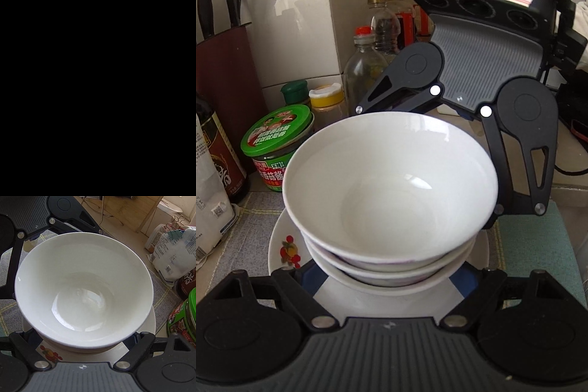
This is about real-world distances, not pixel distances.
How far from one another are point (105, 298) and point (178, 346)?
0.082m

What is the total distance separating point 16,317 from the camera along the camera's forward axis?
0.185 m

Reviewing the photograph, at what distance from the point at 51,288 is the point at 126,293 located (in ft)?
0.231

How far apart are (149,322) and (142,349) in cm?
11.3

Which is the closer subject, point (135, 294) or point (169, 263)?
point (135, 294)

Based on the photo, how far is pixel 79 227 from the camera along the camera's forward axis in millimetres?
158

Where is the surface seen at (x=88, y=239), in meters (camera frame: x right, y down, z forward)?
(-0.009, -0.052, 0.127)

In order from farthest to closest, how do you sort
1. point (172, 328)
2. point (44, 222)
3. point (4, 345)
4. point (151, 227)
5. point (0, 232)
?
point (151, 227) → point (172, 328) → point (44, 222) → point (0, 232) → point (4, 345)

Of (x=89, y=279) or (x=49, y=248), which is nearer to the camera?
(x=49, y=248)

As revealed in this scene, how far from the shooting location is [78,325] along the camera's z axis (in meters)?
0.121

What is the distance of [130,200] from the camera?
277 millimetres

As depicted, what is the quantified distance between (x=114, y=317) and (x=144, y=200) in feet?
0.931

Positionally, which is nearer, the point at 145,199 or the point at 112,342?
the point at 112,342

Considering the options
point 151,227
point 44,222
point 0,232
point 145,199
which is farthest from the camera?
point 151,227

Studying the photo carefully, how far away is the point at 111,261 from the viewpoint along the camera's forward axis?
13.5cm

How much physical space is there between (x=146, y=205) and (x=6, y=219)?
0.283m

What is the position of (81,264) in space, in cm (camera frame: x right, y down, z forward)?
(-1.6, -3.0, 13.9)

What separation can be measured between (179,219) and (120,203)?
15.8 centimetres

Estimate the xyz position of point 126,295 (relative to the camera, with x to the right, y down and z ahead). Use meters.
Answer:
(0.026, 0.002, 0.123)

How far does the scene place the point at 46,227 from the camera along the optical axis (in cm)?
13.2

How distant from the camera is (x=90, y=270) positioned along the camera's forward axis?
5.63 inches

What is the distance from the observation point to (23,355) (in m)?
0.057

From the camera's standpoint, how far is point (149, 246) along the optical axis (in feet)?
1.086
